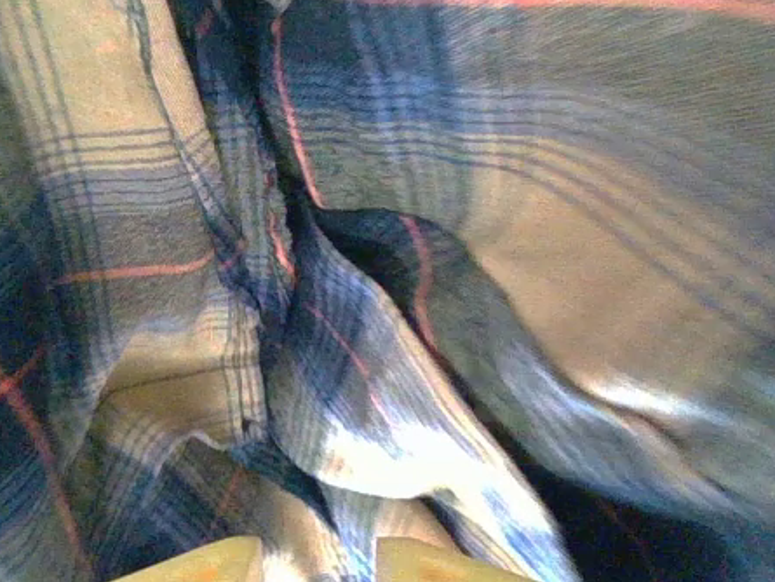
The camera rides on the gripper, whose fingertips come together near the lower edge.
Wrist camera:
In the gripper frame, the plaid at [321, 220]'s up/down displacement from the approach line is 0.8 inches up.
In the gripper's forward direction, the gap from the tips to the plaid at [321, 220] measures 3.5 inches.
